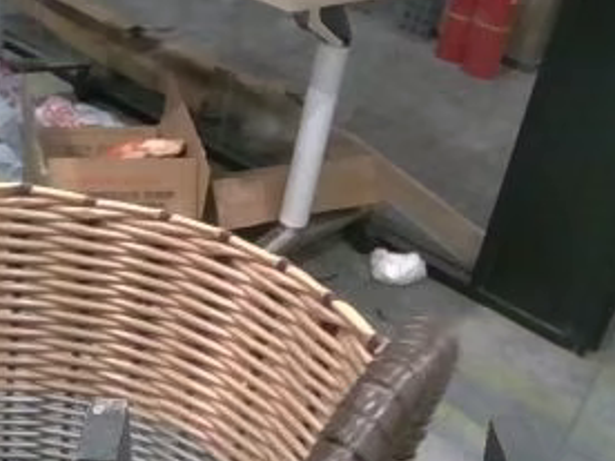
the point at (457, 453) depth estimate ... 1.565 m.
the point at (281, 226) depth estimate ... 1.787 m.
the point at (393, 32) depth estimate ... 2.011 m.
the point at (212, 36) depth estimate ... 2.426 m.
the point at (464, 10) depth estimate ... 1.894 m.
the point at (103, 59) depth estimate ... 2.585 m.
